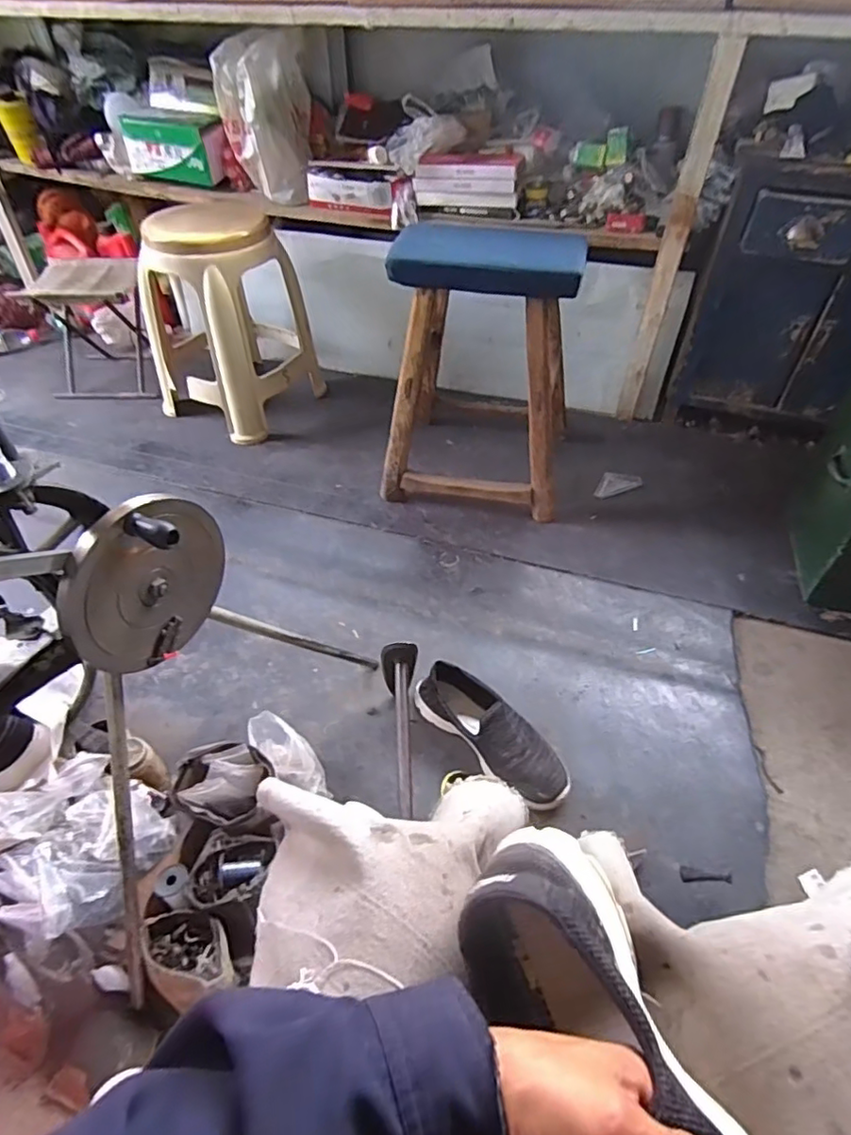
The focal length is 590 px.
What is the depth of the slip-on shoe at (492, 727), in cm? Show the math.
Edges: (426, 676), (565, 798)
Real size across the line of sight ≈ 27.8 cm
Size in pixels = sqrt((565 - 426)^2 + (798 - 676)^2) = 185 px
Depth = focal length * real size / size in pixels = 590 * 27.8 / 185 = 88.7 cm
